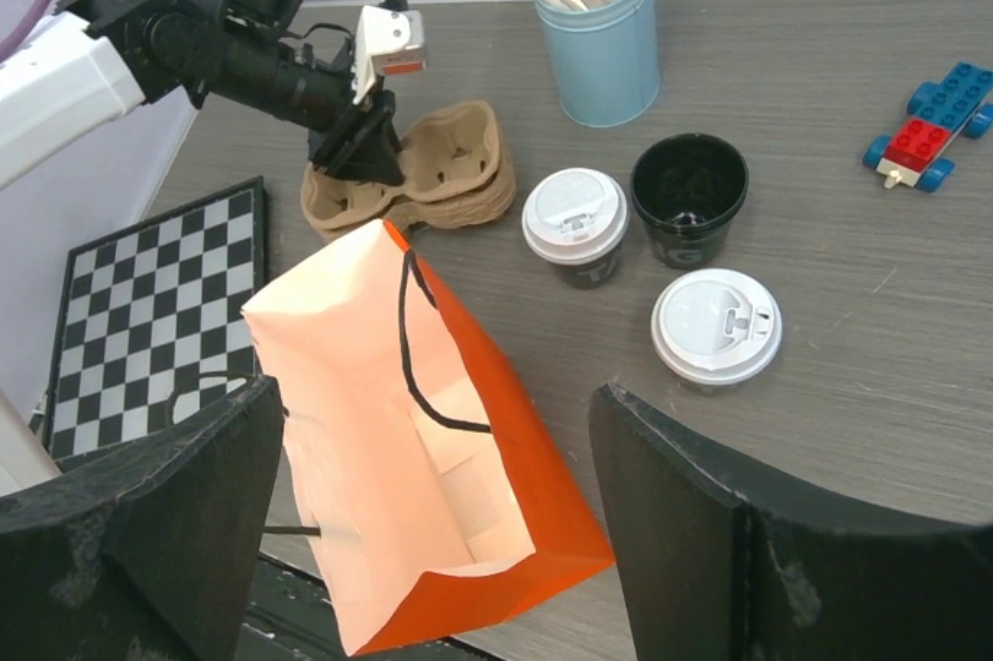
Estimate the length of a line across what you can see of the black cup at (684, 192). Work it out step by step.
True size ≈ 10.6 cm
Edges: (656, 255), (710, 137)
Size in the image = √((710 - 656)² + (255 - 137)²) = 130 px
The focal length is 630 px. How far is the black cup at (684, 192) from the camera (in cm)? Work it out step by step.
Depth = focal length · true size / size in the image = 630 · 10.6 / 130 = 51.4 cm
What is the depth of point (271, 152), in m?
0.823
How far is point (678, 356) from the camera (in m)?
0.454
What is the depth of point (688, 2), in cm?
69.1
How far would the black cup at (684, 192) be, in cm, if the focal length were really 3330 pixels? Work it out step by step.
Depth = focal length · true size / size in the image = 3330 · 10.6 / 130 = 271.5 cm
